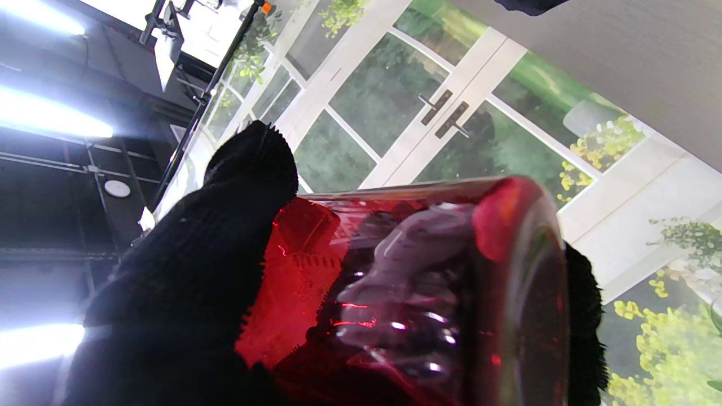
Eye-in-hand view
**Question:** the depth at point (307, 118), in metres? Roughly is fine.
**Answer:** Approximately 0.77 m.

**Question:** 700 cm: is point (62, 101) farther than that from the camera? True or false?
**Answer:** False.

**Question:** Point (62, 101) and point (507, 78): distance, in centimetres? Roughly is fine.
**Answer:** Approximately 419 cm.

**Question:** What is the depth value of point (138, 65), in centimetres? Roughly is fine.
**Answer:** Approximately 400 cm.

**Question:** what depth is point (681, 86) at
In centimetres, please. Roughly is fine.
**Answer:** Approximately 29 cm.

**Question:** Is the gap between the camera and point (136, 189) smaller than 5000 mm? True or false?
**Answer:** True.

